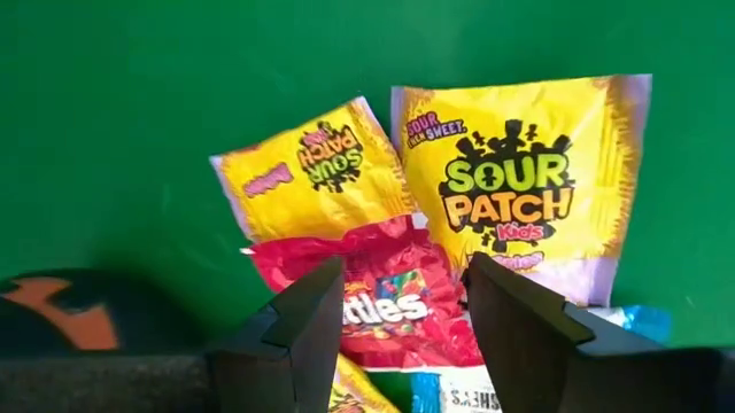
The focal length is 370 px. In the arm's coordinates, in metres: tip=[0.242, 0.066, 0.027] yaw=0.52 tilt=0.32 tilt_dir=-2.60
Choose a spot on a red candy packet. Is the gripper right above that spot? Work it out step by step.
Red candy packet: at (407, 330)
Spot straight below the gripper: (420, 246)
Offset right in the image ≈ -0.004 m
Offset up in the image ≈ -0.037 m
Image right, in the arm's axes = (cos(yaw), sin(yaw)) = (cos(0.52), sin(0.52)) = (0.868, 0.497)
Image up, in the arm's axes = (-sin(yaw), cos(yaw)) = (-0.497, 0.868)
Move = offset right × image right + offset up × image up = -0.004 × (0.868, 0.497) + (-0.037) × (-0.497, 0.868) = (0.015, -0.034) m
Goal = tip + move = (0.242, 0.066) + (0.015, -0.034) = (0.257, 0.032) m
Length of the move = √(0.015² + (-0.034)²) = 0.037 m
Lined up (within 0.02 m)? 0.037 ≥ 0.02, so no
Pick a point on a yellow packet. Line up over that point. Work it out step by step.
Yellow packet: at (521, 150)
Spot straight below the gripper: (420, 246)
Offset right in the image ≈ 0.028 m
Offset up in the image ≈ 0.032 m
Image right, in the arm's axes = (cos(yaw), sin(yaw)) = (cos(0.52), sin(0.52)) = (0.868, 0.497)
Image up, in the arm's axes = (-sin(yaw), cos(yaw)) = (-0.497, 0.868)
Move = offset right × image right + offset up × image up = 0.028 × (0.868, 0.497) + 0.032 × (-0.497, 0.868) = (0.008, 0.042) m
Goal = tip + move = (0.242, 0.066) + (0.008, 0.042) = (0.250, 0.108) m
Length of the move = √(0.008² + 0.042²) = 0.043 m
Lined up to begin with (within 0.02 m)? 0.043 ≥ 0.02, so no
